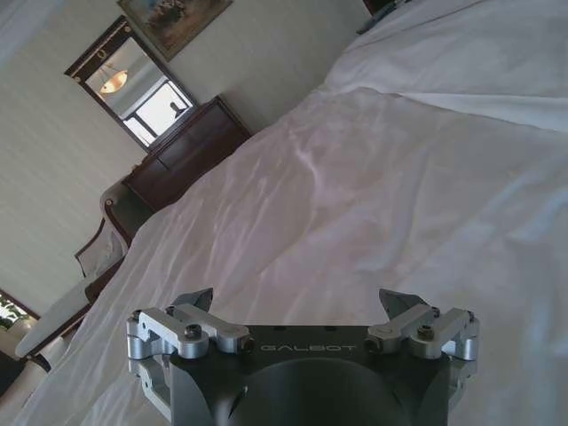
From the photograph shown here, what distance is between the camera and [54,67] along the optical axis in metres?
3.009

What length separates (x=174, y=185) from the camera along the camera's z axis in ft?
10.059

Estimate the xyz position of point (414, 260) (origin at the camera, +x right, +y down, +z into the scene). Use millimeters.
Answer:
(135, 45, 349)

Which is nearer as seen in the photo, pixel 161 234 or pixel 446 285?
pixel 446 285

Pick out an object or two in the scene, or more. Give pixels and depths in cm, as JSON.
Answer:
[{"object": "dark wooden dresser", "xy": [191, 151], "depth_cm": 298.2}]

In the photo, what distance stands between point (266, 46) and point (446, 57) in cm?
292.7

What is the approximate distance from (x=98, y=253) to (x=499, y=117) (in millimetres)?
3770

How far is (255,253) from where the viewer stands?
0.594m

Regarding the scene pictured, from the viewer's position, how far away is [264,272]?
0.522m

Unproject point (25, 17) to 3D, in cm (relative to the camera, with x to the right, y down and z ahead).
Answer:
(-209.5, -163.5, 283.8)

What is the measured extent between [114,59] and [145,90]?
1.108ft

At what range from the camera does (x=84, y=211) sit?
3480 millimetres

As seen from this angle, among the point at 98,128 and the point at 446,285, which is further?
the point at 98,128

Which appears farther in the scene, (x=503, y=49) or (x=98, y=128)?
(x=98, y=128)

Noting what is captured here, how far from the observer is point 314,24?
123.50 inches

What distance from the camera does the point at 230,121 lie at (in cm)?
293.0

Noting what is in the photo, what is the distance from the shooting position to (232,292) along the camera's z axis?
547mm

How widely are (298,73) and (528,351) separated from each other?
3372 mm
